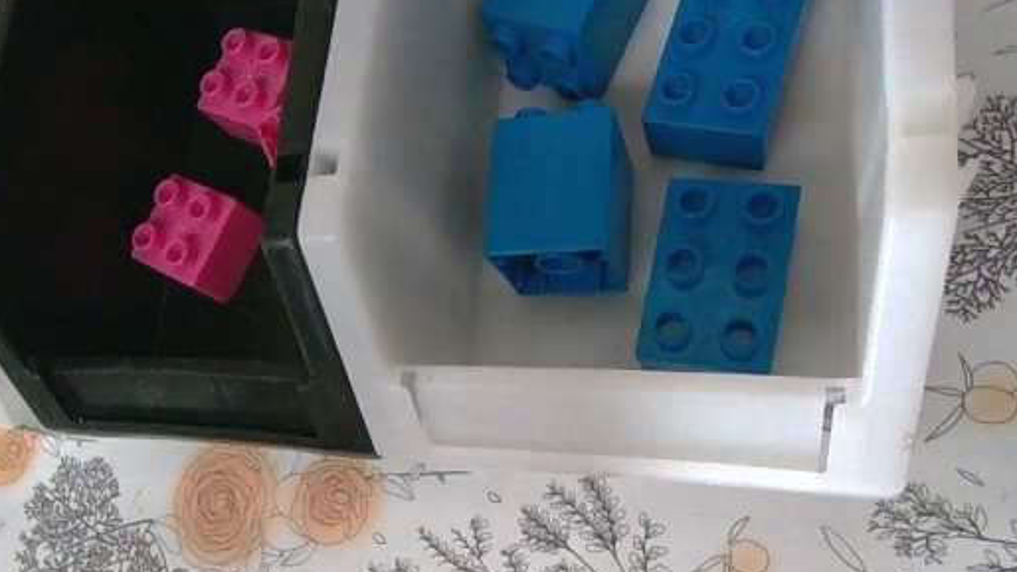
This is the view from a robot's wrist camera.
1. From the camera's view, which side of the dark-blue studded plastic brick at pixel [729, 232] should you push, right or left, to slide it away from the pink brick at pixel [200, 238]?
left
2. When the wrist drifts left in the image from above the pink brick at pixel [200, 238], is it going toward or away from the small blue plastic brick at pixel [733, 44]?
away from
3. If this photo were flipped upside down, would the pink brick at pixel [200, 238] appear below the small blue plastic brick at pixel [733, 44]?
no
